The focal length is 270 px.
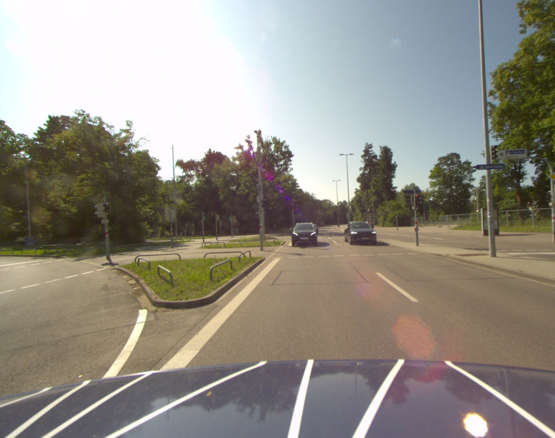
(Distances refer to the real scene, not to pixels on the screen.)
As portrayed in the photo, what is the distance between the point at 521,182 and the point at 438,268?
102ft

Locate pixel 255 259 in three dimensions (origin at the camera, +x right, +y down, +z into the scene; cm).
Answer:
(-91, 188, 1256)

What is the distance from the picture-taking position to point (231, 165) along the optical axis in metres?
61.2

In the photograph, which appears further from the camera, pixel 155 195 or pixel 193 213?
pixel 193 213

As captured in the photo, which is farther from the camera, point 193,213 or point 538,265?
point 193,213

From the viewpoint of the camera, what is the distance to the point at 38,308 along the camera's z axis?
6.88 meters

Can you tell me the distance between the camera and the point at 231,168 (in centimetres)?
5742

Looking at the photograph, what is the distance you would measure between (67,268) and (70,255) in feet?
23.2

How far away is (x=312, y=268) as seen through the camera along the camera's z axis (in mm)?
9906

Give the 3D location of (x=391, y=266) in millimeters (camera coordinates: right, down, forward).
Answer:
(4283, 1779, 9417)

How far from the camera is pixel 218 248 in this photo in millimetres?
19843

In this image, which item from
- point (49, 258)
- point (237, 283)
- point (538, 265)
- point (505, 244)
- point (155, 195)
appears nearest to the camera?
point (538, 265)

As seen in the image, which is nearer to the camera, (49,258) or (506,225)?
(49,258)

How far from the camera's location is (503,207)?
98.3 feet

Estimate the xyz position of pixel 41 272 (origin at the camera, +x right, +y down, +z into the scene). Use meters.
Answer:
(-10.29, 2.41, 13.28)

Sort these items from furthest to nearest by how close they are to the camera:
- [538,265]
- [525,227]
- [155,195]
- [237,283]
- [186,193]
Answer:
[186,193]
[155,195]
[525,227]
[237,283]
[538,265]

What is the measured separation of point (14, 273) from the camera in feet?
43.9

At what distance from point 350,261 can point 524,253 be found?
7.68 metres

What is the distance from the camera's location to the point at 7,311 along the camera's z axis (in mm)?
6798

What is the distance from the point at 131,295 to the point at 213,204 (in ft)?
201

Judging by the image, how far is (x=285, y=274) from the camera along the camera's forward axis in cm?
889

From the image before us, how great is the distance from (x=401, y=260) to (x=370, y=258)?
4.59ft

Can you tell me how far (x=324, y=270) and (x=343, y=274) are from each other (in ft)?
3.24
